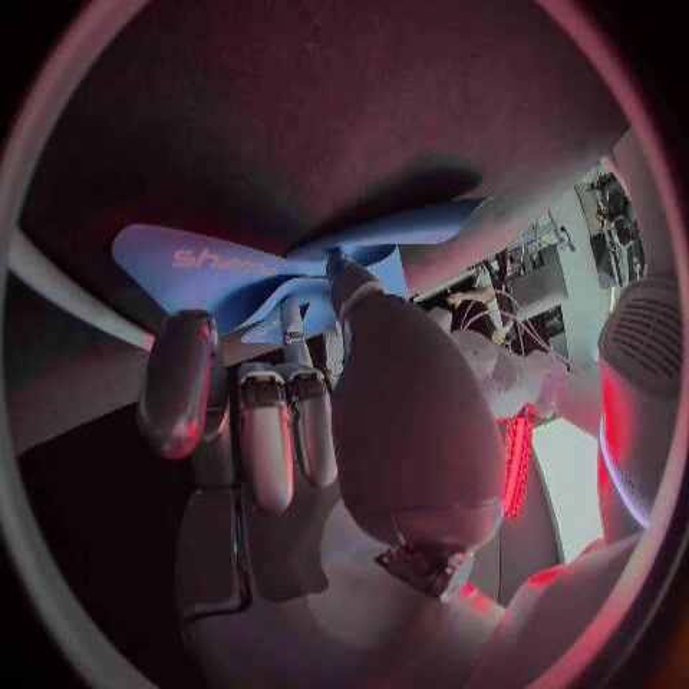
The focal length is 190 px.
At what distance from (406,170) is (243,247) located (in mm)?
80

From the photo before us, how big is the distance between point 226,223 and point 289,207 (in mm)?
26

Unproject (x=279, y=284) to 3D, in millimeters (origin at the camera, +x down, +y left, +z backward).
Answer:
(-31, 41, -125)

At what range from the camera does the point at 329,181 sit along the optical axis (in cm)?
6.6

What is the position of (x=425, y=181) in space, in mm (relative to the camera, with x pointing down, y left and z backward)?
(-69, -46, -84)

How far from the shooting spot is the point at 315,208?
78 mm

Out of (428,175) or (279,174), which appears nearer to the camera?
(279,174)

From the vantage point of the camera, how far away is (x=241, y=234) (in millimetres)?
70

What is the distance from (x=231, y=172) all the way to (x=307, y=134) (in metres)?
0.024

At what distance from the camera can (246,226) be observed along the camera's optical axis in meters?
0.068

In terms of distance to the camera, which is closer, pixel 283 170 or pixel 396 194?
pixel 283 170

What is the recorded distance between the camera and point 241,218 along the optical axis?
63 millimetres

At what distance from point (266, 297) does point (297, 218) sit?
0.209ft

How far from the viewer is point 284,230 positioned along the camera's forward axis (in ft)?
0.270

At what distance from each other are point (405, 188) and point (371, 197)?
20 mm

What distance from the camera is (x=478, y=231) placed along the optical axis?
21.0 cm

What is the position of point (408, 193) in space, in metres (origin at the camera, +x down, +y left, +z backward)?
(-0.065, -0.037, -0.090)

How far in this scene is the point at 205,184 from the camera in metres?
0.042

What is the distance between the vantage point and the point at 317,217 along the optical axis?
0.277ft
